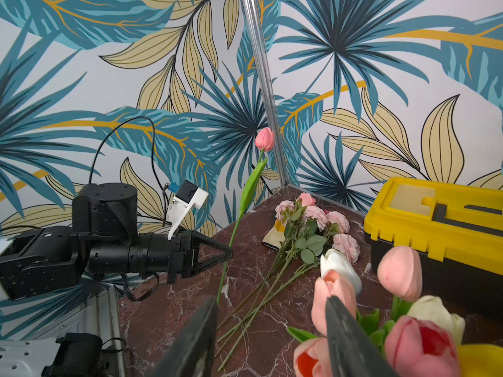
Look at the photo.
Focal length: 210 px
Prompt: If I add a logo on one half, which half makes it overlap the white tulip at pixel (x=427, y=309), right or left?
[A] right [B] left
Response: A

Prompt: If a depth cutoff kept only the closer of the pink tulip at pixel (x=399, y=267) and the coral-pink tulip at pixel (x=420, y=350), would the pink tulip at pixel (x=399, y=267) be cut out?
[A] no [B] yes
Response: B

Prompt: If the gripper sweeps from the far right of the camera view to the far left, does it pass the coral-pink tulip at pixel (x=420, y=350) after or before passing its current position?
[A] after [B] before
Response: B

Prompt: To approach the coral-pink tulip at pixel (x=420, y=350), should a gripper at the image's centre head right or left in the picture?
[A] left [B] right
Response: B

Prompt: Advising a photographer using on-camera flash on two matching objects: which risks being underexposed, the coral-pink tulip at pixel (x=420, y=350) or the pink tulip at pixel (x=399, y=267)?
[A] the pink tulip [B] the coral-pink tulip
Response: A

